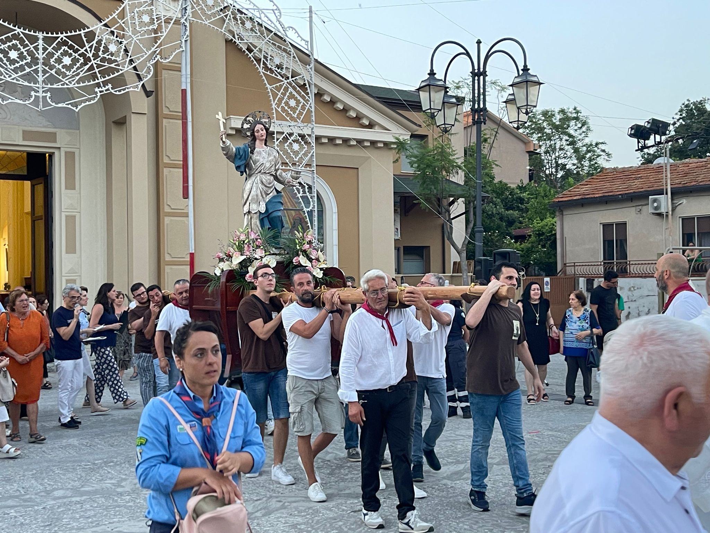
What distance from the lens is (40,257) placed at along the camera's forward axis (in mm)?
19469

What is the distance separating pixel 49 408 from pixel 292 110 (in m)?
10.4

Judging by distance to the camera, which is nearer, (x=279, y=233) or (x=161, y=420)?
(x=161, y=420)

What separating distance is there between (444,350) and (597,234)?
899 inches

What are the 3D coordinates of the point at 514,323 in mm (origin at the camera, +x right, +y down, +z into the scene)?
(1368, 493, 6457)

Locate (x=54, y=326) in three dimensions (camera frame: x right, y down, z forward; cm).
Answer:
(-403, 81, 1008)

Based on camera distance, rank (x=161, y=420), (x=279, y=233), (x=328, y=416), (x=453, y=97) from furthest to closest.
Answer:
(x=453, y=97) > (x=279, y=233) > (x=328, y=416) > (x=161, y=420)

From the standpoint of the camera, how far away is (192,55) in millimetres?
18141

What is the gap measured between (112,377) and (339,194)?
10.4m

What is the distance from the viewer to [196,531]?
10.1ft

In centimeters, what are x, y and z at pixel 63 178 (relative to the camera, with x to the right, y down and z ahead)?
(-701, -212, 1808)

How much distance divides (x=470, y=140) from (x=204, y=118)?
16.6 meters

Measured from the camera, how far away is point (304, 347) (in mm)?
7000

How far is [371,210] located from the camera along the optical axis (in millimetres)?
20812

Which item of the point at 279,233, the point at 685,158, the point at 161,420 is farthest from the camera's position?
the point at 685,158

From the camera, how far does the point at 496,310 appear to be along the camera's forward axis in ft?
20.9

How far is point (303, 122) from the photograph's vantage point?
19016mm

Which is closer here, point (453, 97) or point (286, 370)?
point (286, 370)

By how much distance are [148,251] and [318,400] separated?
11571 millimetres

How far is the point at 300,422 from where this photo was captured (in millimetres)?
6762

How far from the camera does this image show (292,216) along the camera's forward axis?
60.3ft

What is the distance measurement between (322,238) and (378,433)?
14.5 meters

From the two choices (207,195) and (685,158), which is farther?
(685,158)
